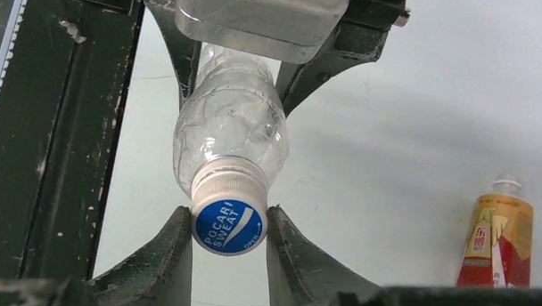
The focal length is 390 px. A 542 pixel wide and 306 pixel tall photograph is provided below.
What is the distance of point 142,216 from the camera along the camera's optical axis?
0.395 m

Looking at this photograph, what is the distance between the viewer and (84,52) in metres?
0.409

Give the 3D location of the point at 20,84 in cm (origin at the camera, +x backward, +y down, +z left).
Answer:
(-37.5, -7.2, 26.0)

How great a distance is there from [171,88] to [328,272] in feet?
1.288

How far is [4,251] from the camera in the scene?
0.335 m

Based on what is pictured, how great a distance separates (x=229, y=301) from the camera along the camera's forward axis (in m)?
0.409

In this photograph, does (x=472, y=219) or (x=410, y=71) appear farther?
(x=410, y=71)

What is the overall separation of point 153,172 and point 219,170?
28.9cm

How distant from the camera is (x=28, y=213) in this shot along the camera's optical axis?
1.146 ft

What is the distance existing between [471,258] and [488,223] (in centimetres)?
5.0

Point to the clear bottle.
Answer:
(229,136)

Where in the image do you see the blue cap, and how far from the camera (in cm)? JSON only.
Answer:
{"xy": [229, 227], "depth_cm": 13.5}

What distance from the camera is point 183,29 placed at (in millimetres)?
104

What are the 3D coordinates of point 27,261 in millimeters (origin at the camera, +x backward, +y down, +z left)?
(-342, 105, 235)

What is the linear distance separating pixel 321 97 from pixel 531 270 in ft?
1.312

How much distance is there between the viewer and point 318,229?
1.541 feet

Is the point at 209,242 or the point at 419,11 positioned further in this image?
the point at 419,11

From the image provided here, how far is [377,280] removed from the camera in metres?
0.483

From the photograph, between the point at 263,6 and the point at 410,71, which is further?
the point at 410,71
